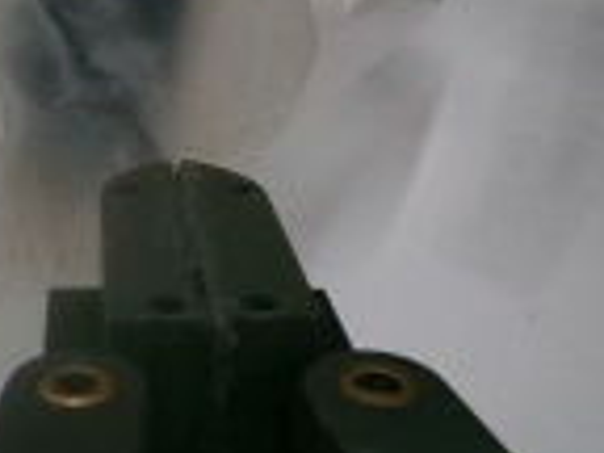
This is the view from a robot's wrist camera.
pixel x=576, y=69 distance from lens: 43.7 cm.
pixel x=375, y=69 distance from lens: 39.8 cm.
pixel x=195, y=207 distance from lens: 10.5 cm.
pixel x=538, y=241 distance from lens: 34.8 cm.
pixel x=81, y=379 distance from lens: 7.3 cm.
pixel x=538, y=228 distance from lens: 35.2 cm.
